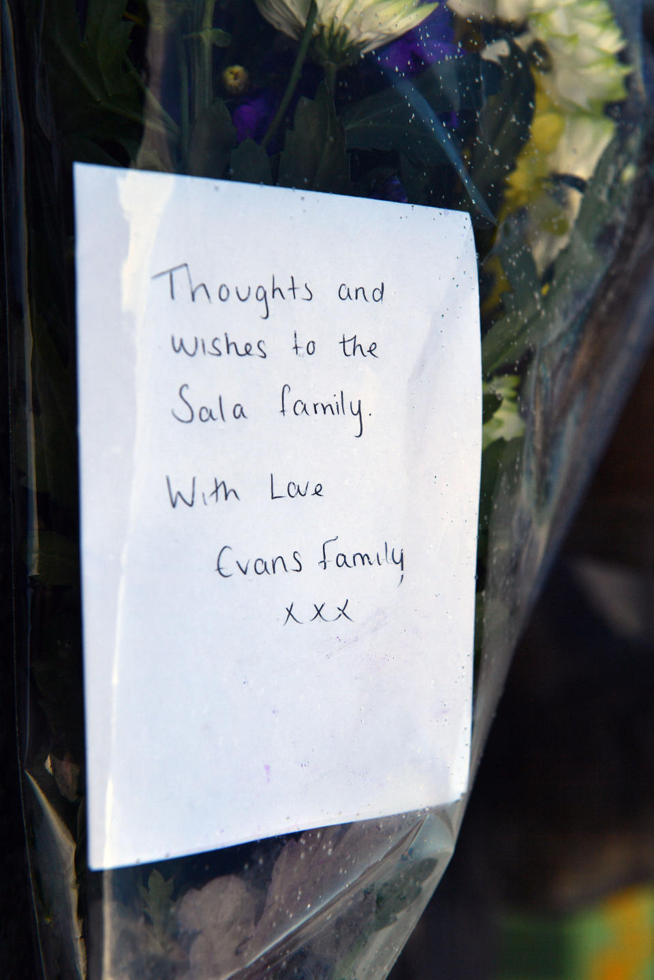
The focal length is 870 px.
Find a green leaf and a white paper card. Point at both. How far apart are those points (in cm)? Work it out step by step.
Green leaf: pixel (568, 265), depth ≈ 21.6 cm
White paper card: pixel (270, 508), depth ≈ 16.6 cm
Offset in the image plane ≈ 9.2 cm
Depth offset = 21.6 − 16.6 = 5.0 cm
Total distance = √(offset in the image plane² + depth offset²) = √(9.2² + 5.0²) = 10.5 cm
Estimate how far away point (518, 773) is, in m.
0.290
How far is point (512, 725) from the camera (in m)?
0.292
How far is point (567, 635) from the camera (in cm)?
30.0
